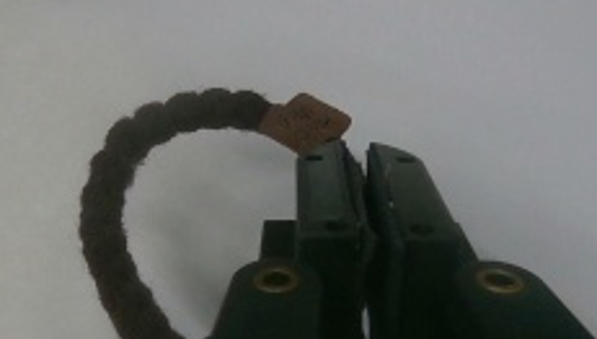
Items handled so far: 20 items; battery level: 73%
**Question:** I want the one farther from the camera, the small brown tag at x=311, y=122 or the spot at pixel x=208, y=143.
**Answer:** Of the small brown tag at x=311, y=122 and the spot at pixel x=208, y=143, the one sitting further away is the spot at pixel x=208, y=143.

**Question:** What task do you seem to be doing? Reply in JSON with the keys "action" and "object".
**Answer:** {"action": "grasping or handling", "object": "dark brown rope-like loop"}

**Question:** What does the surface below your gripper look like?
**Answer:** It is a plain, pale grey surface.

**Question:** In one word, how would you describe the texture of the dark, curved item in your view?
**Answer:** Twisted

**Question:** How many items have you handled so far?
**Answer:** You have told me that 20 items have been handled so far.

